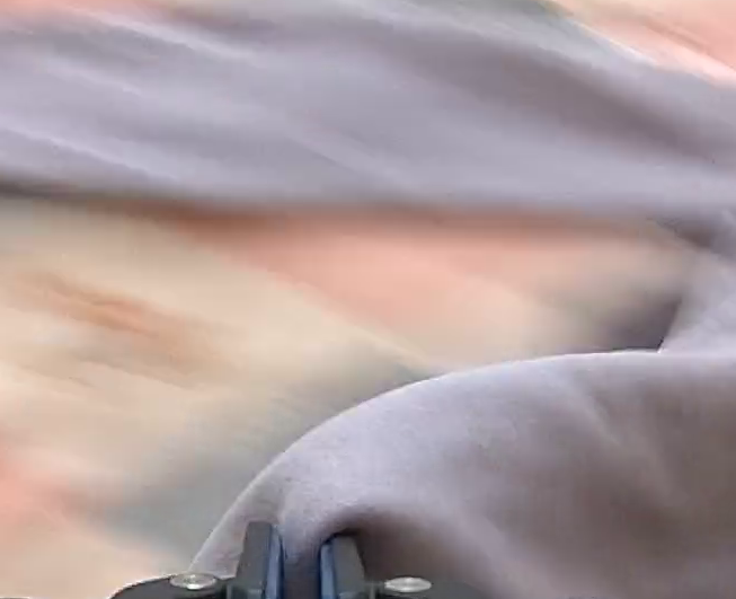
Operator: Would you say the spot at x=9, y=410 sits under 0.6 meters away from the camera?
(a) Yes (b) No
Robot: a
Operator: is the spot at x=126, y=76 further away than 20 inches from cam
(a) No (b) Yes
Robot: a
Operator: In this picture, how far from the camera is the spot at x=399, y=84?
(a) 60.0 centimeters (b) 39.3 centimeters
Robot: b
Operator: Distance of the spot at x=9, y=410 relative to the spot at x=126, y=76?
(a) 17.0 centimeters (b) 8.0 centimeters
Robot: a
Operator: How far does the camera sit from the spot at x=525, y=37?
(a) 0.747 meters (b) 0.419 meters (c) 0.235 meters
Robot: b
